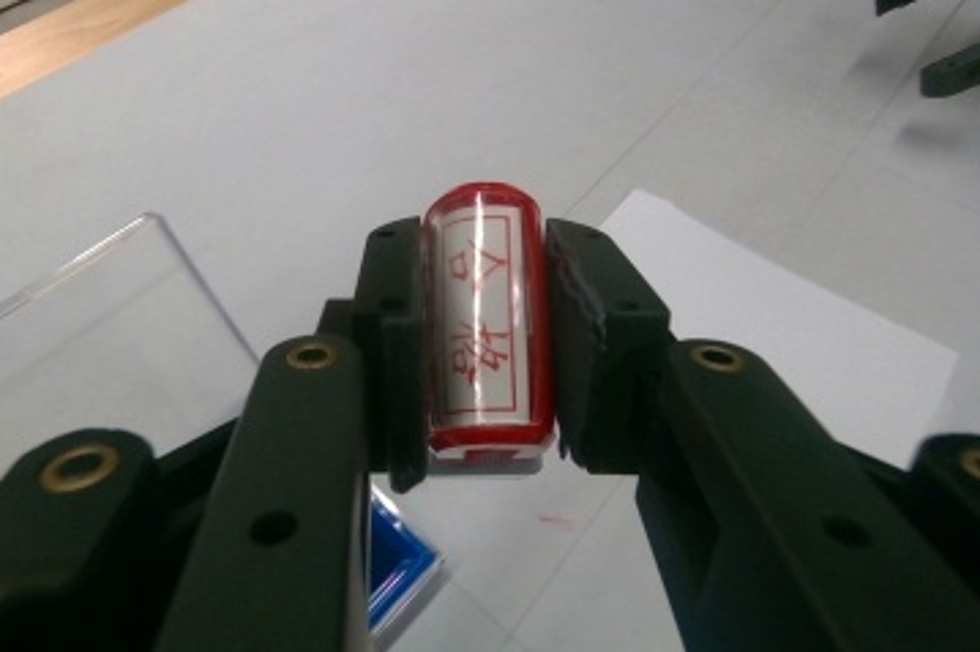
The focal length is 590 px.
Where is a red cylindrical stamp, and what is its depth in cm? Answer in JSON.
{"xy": [487, 342], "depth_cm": 10.1}
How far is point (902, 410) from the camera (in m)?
0.238
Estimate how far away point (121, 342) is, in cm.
25.5
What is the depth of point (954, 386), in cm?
24.5
